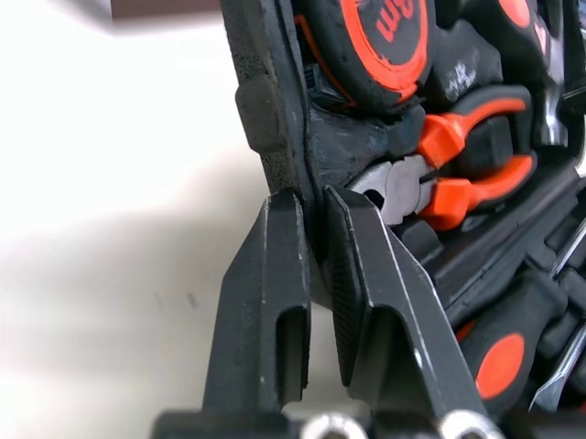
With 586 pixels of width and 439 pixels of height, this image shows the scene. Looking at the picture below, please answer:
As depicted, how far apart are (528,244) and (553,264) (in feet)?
0.049

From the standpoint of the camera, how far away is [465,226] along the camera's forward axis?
0.146 m

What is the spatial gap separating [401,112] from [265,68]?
5.7 centimetres

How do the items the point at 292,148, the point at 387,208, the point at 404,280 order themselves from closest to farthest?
the point at 404,280 → the point at 292,148 → the point at 387,208

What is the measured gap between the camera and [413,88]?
0.120m

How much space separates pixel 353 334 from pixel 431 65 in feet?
0.347

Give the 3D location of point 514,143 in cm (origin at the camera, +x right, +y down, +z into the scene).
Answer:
(10.6, -3.7, 17.3)

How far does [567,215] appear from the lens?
17.0 cm

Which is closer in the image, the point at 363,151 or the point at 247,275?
the point at 247,275

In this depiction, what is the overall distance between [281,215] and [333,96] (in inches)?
1.79

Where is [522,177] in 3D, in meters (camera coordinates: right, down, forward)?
(0.105, -0.019, 0.165)

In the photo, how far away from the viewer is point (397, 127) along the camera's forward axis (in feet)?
0.419

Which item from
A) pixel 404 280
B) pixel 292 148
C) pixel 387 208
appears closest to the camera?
pixel 404 280

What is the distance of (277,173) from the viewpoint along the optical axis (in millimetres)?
95

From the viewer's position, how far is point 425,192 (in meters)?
0.137

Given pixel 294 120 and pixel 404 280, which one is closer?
pixel 404 280

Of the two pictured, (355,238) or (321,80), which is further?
(321,80)

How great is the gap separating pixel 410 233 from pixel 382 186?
0.021 metres

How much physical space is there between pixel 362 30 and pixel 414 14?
3.0 centimetres

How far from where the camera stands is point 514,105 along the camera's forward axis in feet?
0.537

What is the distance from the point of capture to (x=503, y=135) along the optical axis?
6.39 inches

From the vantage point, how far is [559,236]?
0.163 metres

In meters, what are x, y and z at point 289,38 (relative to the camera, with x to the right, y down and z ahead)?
(-0.001, -0.044, 0.088)
